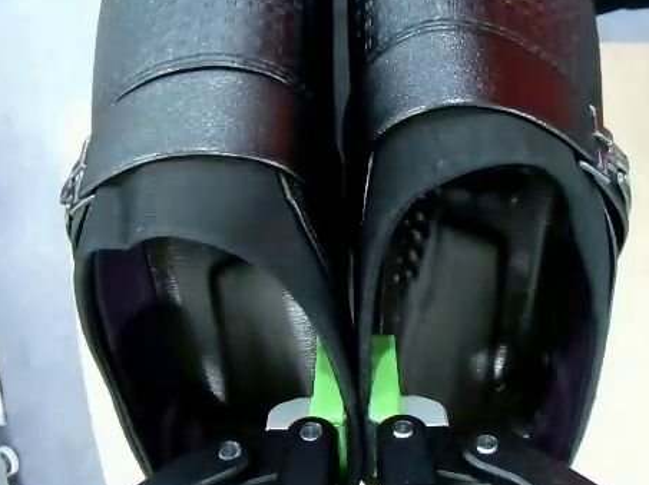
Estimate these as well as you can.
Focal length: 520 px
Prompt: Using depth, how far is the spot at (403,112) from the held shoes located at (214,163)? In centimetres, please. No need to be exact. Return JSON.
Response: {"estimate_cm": 4}

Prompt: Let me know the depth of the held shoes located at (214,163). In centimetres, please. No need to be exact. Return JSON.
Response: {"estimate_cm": 11}

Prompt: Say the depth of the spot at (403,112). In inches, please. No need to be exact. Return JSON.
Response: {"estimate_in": 5}

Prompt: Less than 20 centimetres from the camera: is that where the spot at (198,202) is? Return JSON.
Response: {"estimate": true}

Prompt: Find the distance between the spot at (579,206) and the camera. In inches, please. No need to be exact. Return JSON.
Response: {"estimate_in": 4}

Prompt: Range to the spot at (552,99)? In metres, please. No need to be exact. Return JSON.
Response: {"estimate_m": 0.11}

